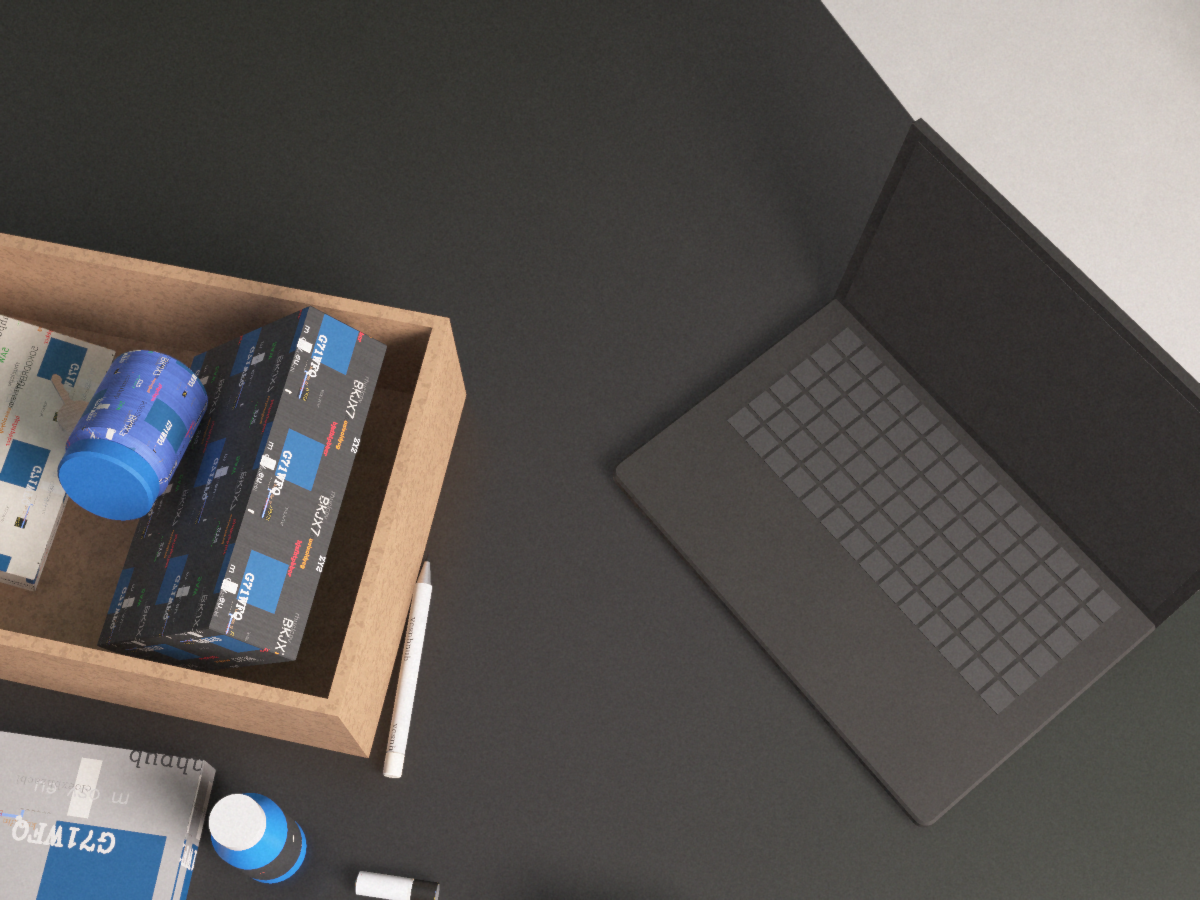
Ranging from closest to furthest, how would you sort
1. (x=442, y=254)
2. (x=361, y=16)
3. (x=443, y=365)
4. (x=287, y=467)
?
(x=287, y=467) < (x=443, y=365) < (x=442, y=254) < (x=361, y=16)

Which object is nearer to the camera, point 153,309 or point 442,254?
point 153,309

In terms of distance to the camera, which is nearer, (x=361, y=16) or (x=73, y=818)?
(x=73, y=818)

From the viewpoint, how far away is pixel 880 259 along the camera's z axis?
1104 millimetres

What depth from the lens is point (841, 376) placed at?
114.7 cm

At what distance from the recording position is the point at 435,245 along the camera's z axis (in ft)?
3.954

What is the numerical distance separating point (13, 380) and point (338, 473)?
10.30 inches

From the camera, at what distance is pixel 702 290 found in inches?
46.78

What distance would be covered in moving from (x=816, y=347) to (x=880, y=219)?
113 millimetres

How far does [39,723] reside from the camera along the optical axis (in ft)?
3.540

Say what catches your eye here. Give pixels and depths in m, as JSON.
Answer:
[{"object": "box", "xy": [249, 500], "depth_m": 0.965}, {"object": "marker", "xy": [408, 674], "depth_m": 1.075}]

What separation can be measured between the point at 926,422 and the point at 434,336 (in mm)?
342

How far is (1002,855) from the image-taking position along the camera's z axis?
1.038 m

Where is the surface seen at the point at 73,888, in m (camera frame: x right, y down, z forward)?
(-0.319, 0.266, 1.010)

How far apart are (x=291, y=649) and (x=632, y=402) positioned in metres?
0.314

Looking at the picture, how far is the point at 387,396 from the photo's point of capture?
3.799 ft

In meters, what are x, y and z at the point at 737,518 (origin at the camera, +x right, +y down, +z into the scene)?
(0.092, 0.046, 1.111)

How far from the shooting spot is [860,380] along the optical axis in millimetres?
1147
